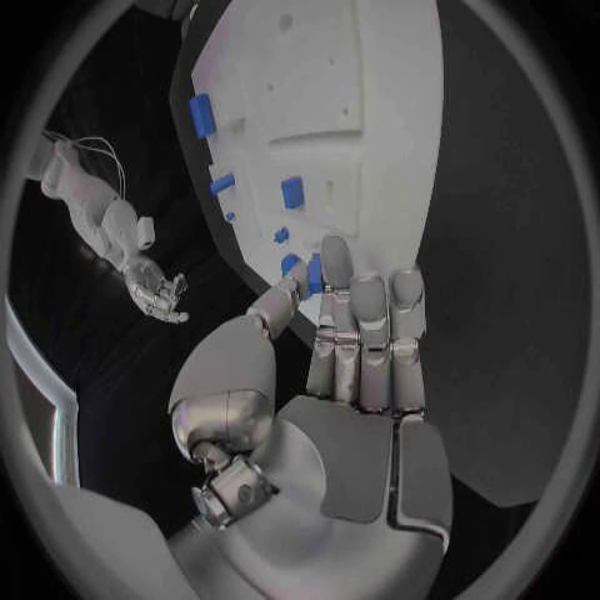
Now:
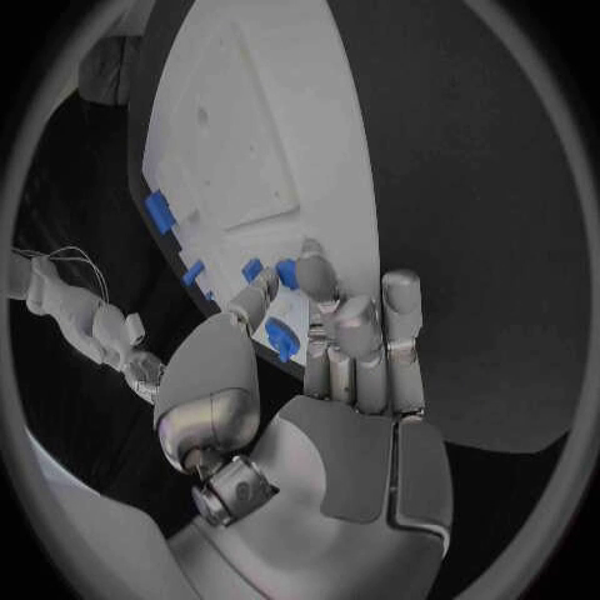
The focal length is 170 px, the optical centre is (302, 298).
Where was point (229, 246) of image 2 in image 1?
[270, 162]
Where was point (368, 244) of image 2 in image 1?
[421, 193]
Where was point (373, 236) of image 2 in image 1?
[428, 187]
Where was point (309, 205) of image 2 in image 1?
[373, 135]
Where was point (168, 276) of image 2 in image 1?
[188, 196]
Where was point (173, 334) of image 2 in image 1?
[180, 255]
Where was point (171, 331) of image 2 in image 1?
[179, 252]
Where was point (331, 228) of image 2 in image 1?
[389, 164]
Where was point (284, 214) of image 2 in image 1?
[344, 137]
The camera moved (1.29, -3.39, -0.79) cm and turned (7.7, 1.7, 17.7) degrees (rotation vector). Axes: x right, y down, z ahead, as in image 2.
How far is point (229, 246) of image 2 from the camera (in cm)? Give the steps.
Same point in image 1: (270, 162)
Lens distortion: too large to triangulate
Depth ≈ 18.8 cm
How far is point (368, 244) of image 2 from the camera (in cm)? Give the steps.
Same point in image 1: (421, 193)
Lens distortion: too large to triangulate
Depth ≈ 10.1 cm
